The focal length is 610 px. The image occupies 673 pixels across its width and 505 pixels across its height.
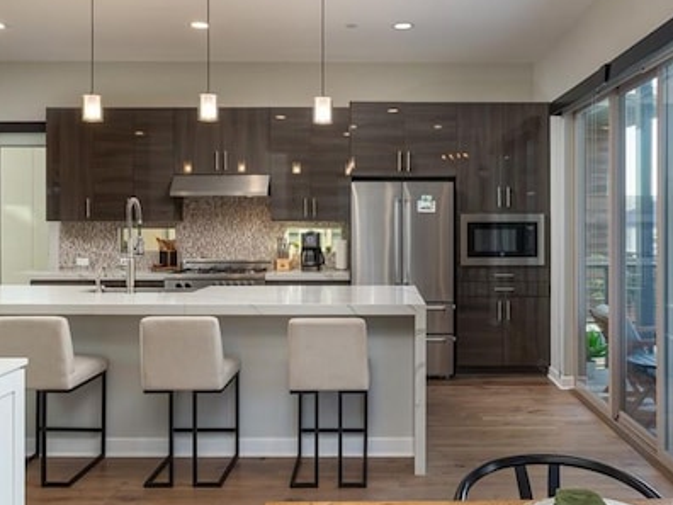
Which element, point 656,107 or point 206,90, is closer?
point 656,107

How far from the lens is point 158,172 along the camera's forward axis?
592 centimetres

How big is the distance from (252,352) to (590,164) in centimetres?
307

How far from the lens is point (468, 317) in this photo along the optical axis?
5529 millimetres

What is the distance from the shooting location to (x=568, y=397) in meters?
4.90

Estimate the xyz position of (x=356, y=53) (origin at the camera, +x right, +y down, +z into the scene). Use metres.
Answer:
(0.19, -1.92, 5.81)

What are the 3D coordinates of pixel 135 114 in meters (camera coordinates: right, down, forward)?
(-1.91, -1.32, 5.89)

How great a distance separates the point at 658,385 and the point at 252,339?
240cm

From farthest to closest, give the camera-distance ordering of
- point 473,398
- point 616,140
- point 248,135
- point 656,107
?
1. point 248,135
2. point 473,398
3. point 616,140
4. point 656,107

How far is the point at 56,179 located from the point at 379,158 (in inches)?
121

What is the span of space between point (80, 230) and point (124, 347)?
2.91 metres

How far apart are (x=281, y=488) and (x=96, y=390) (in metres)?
1.33

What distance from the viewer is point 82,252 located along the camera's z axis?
6.26 meters

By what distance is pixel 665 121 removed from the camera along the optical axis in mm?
3322

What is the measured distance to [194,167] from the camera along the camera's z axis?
19.4ft

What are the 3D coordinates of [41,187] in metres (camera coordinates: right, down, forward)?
(-2.95, -0.66, 6.30)

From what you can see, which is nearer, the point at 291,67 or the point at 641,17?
the point at 641,17

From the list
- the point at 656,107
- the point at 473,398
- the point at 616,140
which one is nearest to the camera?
the point at 656,107

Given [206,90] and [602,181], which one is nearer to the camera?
[602,181]

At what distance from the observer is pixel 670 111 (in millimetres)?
3280

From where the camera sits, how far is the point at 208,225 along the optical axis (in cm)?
624

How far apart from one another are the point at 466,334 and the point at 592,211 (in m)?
1.58

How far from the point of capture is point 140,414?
12.4 feet
